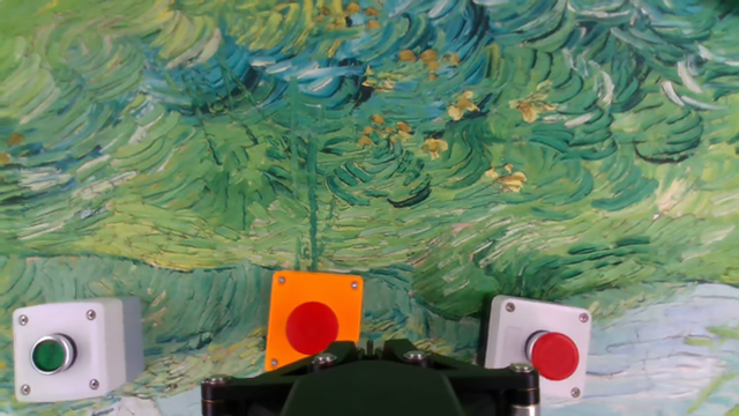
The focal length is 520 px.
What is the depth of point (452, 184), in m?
0.488
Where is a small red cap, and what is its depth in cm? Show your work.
Location: (555, 356)
Opposite edges: (531, 357), (579, 357)
Span in the image = 579 - 531 = 48 px
True span ~ 3.5 cm
Depth = focal length * true span / span in the image = 520 * 3.5 / 48 = 37.9 cm
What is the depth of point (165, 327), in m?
0.474
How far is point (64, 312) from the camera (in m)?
0.402
